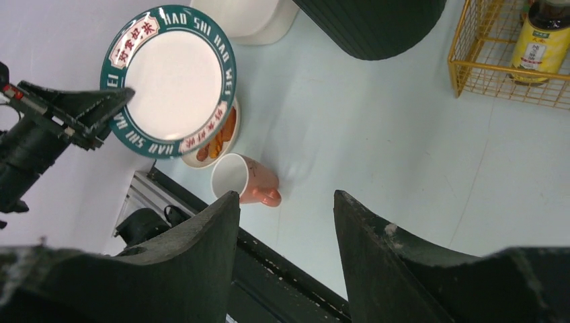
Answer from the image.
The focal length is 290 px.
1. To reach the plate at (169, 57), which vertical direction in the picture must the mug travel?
up
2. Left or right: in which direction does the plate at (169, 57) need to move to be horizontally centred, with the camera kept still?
right
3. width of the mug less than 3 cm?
no
